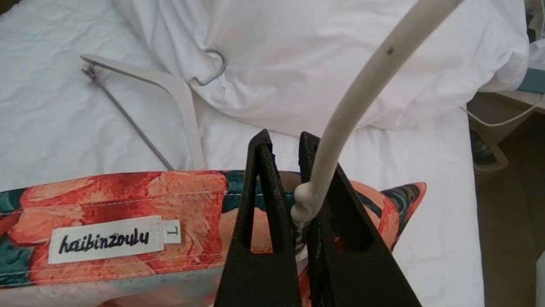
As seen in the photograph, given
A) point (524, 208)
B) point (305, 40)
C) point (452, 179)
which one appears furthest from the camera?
point (524, 208)

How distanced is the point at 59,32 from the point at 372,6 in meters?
0.71

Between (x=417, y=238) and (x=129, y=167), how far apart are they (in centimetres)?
56.2

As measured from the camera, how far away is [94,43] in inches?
32.39

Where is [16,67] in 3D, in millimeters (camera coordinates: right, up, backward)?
(-547, 184, -735)

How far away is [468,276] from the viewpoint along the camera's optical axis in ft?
2.12

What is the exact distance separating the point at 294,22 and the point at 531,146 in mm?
1337

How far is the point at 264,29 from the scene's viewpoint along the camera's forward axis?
26.71 inches

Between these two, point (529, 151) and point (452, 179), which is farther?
point (529, 151)

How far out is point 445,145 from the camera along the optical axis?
2.779 feet

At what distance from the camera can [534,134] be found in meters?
1.48

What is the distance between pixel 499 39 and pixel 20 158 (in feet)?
3.32

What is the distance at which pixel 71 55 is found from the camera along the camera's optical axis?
787 millimetres

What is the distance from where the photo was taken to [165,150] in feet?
2.30

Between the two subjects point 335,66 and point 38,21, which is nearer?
point 335,66

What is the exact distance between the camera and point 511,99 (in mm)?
1153

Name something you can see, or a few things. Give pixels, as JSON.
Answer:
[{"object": "hanger", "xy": [382, 62]}]

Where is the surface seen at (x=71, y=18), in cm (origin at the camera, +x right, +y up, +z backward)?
(-49.4, 33.1, -84.9)
